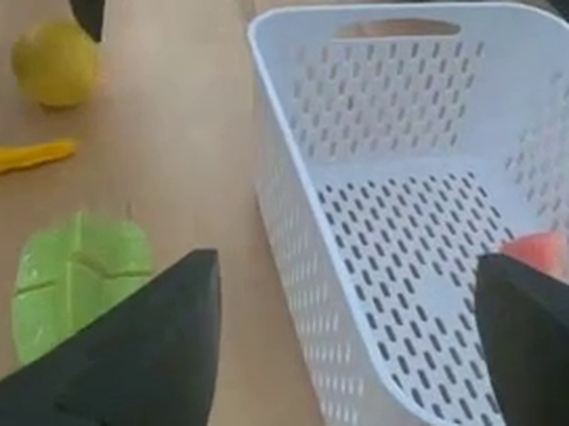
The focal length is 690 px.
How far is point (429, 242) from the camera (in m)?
0.316
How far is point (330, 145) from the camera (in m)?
0.338
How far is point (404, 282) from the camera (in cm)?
30.0
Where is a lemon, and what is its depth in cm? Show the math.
Position in the image: (55, 57)
Edge pixels: (13, 64), (97, 64)
Size in pixels = 97 - 13 = 84 px
Real size: about 4.2 cm
Distance = focal length * real size / size in pixels = 690 * 4.2 / 84 = 34.5 cm
